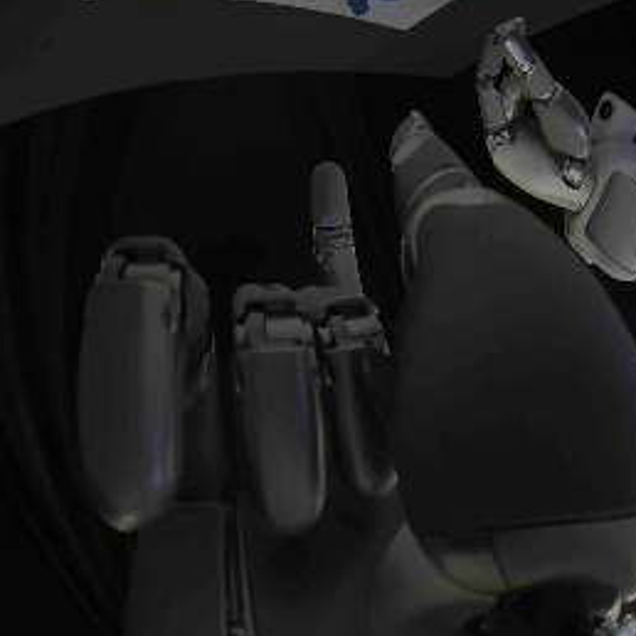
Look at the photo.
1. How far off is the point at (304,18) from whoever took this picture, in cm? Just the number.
28.2
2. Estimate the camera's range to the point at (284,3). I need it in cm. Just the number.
24.6
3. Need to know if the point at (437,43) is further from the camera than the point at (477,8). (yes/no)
Yes
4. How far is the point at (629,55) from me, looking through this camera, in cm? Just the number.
61.0
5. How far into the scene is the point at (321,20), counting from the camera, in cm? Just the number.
29.9
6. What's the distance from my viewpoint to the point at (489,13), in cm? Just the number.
36.9
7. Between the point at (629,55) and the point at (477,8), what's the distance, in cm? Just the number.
92.3
